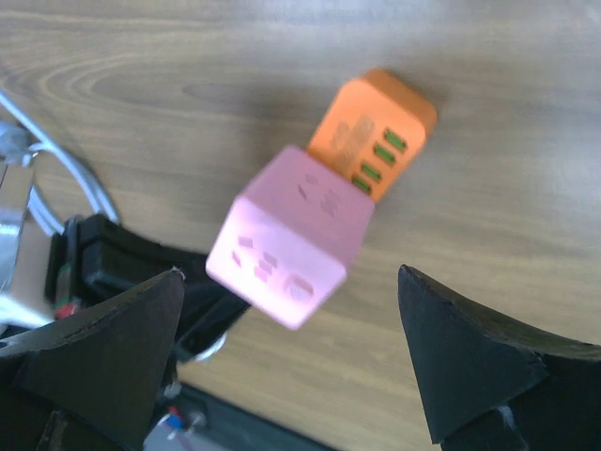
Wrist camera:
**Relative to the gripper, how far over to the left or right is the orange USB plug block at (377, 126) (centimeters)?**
My estimate is 4.1 cm right.

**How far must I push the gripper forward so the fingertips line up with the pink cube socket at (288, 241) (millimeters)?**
The pink cube socket at (288, 241) is 20 mm ahead.

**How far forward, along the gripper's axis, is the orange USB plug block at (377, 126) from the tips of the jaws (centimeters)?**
Something like 6.8 cm.

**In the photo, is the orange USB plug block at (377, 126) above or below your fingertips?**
The orange USB plug block at (377, 126) appears above the fingertips in the photo.

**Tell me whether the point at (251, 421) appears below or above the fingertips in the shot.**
The point at (251, 421) appears below the fingertips in the shot.

